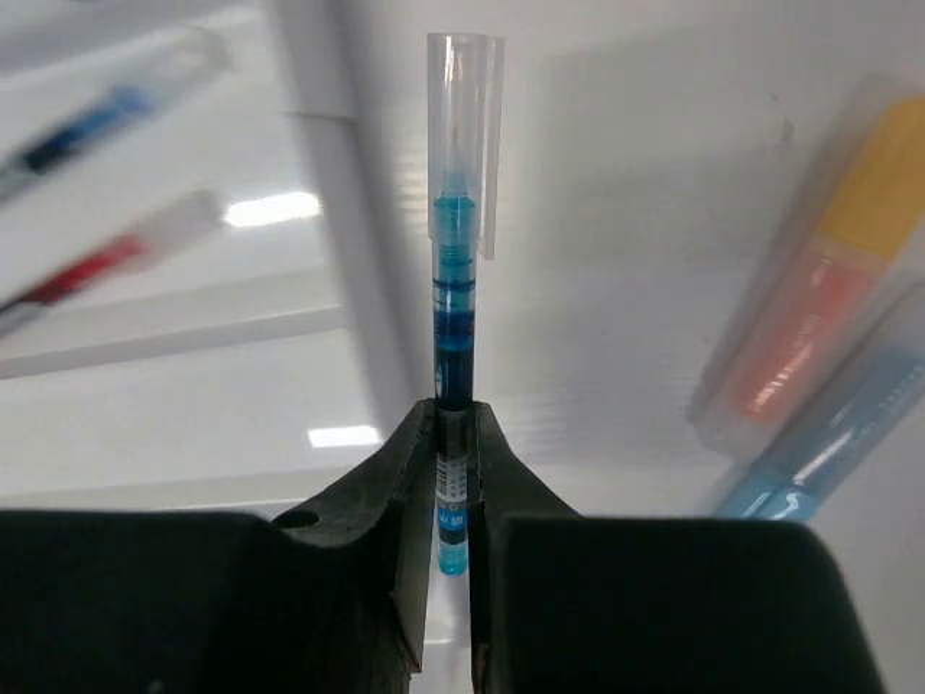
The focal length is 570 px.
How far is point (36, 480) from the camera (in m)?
0.25
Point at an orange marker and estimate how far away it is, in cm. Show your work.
Position in the image: (875, 210)
Edge pixels: (796, 260), (863, 301)
Apparent size = √((863 - 796)² + (301 - 260)²) = 79 px
Physical size ≈ 2.3 cm
Distance from the camera = focal length × physical size / apparent size = 570 × 2.3 / 79 = 16.6 cm
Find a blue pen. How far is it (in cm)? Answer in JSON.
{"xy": [869, 396], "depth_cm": 17.9}
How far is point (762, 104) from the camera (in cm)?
16.5
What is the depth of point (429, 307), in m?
0.20
